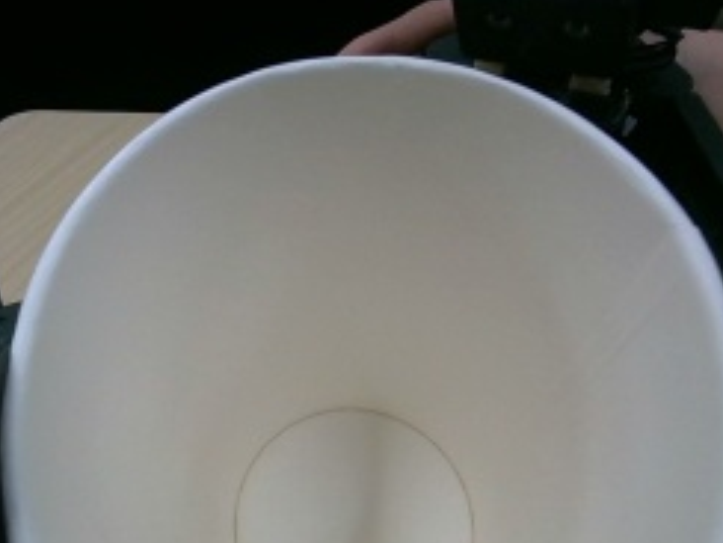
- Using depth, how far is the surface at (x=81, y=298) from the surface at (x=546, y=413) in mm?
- ~68 mm
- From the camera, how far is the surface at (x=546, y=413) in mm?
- ~98 mm
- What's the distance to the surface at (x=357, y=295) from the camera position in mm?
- ~117 mm
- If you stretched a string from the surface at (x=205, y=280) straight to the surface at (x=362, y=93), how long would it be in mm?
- ~36 mm
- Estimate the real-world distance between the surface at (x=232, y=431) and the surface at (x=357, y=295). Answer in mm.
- ~40 mm
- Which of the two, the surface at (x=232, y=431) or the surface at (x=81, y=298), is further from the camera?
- the surface at (x=232, y=431)
